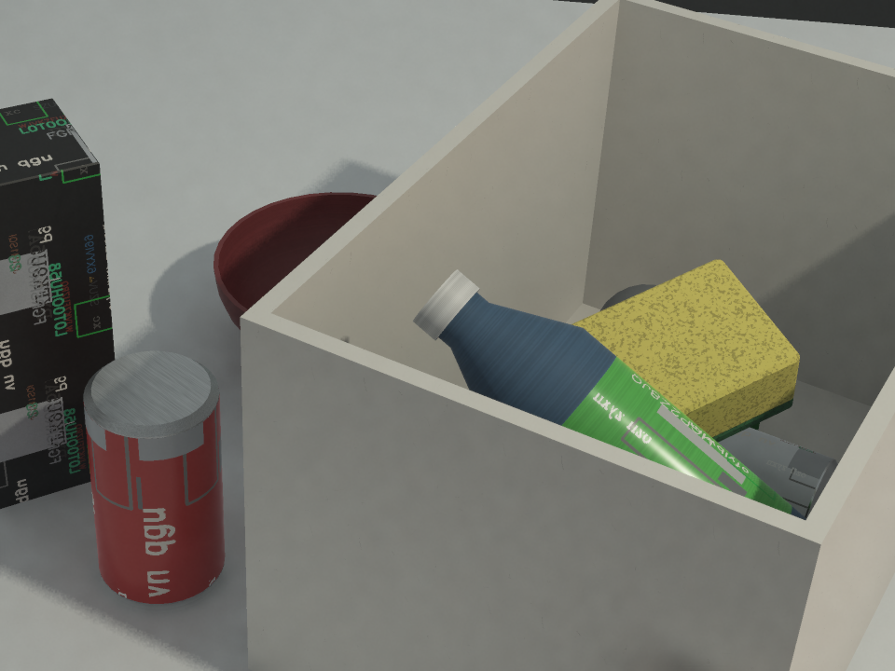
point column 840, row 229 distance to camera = 1.01 m
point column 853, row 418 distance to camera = 1.06 m
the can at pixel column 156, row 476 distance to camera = 0.85 m
